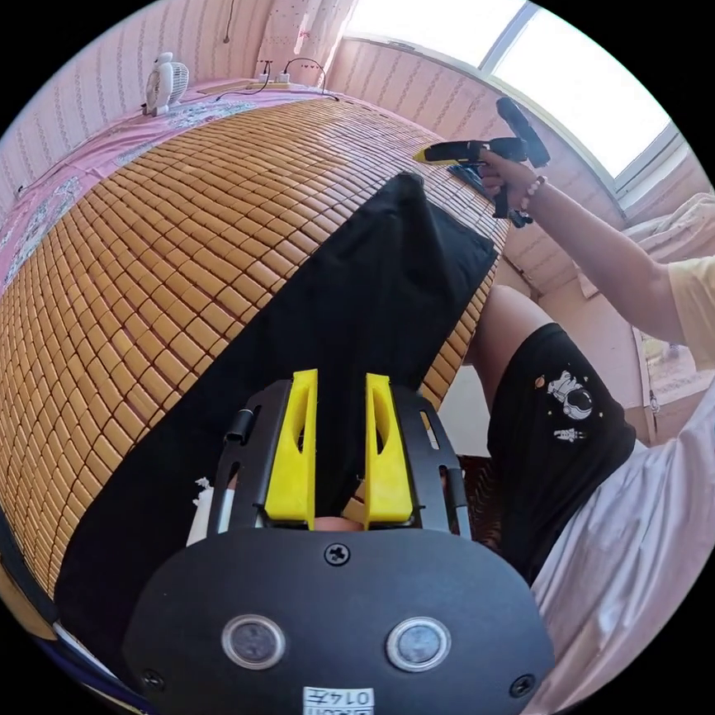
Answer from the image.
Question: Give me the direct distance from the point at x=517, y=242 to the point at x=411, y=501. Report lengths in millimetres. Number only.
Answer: 1916

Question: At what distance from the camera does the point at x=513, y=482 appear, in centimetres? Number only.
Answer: 26

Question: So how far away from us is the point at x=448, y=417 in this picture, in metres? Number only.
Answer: 1.02

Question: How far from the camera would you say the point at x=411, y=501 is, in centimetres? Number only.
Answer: 6

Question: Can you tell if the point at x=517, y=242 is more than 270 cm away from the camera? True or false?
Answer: False.

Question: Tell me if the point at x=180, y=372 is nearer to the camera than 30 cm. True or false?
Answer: True.

